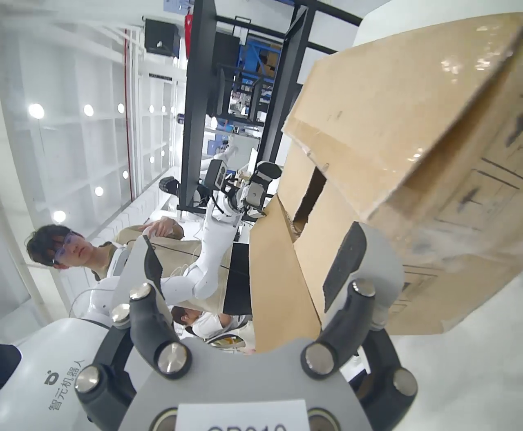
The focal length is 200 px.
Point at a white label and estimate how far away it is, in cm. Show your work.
Position in the image: (275, 415)
Edge pixels: (177, 415), (307, 415)
Span in pixels = 307 - 177 = 130 px
Actual span ≈ 3.1 cm
Distance = focal length · actual span / span in pixels = 200 · 3.1 / 130 = 4.8 cm
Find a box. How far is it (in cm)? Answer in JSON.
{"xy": [403, 129], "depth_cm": 12.0}
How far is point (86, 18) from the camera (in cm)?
256.9
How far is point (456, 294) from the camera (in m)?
0.185
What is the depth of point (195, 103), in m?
0.708
